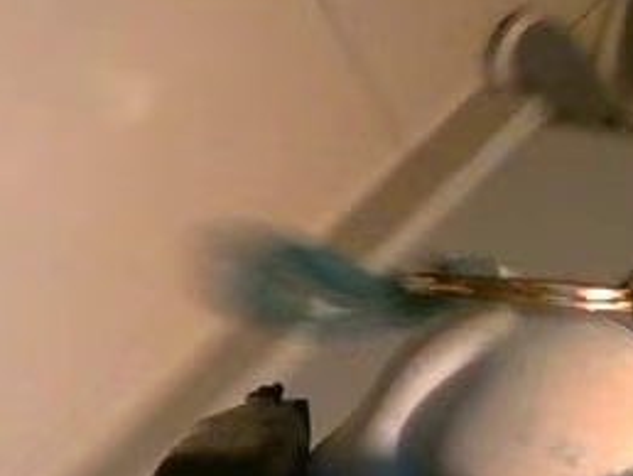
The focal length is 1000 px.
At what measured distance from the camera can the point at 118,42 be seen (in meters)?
0.88

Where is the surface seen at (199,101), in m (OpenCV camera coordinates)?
(-0.103, -0.121, 0.920)

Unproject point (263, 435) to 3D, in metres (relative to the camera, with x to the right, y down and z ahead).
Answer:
(-0.005, 0.017, 0.088)

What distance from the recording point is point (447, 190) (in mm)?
986

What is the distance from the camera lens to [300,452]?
9.1cm

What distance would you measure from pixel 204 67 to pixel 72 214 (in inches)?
6.94

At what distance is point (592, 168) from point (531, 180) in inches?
2.44

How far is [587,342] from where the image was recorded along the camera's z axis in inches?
3.44

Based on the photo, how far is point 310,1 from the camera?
0.96 m

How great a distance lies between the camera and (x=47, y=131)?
85.8 centimetres

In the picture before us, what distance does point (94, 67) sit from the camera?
34.24 inches

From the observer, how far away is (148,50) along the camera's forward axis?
891mm

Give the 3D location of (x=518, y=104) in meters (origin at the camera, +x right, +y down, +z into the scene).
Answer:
(0.210, -0.139, 1.027)

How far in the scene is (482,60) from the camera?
3.530ft
